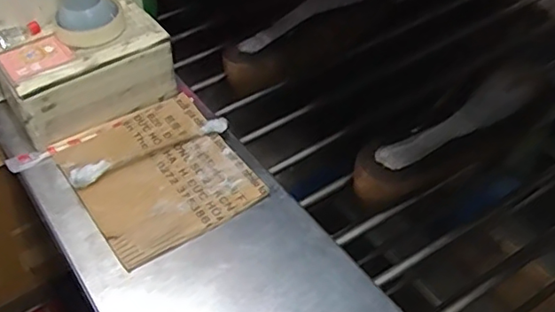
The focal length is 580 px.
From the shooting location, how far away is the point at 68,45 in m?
0.669

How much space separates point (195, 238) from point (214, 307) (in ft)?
0.274

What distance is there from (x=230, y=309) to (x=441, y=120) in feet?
1.154

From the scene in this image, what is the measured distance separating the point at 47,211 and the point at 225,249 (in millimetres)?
203

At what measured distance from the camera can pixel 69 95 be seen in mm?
651

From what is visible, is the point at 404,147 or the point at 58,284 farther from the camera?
the point at 58,284

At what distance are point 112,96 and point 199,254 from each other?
237mm

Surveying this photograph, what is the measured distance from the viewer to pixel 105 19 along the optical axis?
26.80 inches

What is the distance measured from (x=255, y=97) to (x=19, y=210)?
0.387m

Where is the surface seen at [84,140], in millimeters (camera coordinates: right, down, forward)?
(-236, -19, 688)

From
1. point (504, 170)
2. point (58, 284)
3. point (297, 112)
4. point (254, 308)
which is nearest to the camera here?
point (254, 308)

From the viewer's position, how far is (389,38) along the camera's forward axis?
903 millimetres

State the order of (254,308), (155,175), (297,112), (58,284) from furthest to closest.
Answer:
(58,284), (297,112), (155,175), (254,308)

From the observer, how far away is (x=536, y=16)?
1.003 meters

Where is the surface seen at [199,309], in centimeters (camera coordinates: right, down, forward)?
(-7.4, 14.5, 53.5)

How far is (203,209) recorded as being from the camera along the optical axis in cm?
61.3

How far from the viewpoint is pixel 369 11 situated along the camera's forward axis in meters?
0.927

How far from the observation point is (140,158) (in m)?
0.648

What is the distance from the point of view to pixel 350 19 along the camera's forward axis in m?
0.888

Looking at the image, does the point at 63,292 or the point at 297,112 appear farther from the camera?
the point at 63,292

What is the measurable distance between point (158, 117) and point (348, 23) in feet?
1.132

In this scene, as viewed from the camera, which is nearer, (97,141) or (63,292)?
(97,141)

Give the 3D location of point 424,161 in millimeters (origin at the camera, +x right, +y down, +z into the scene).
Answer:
(166, 7, 668)
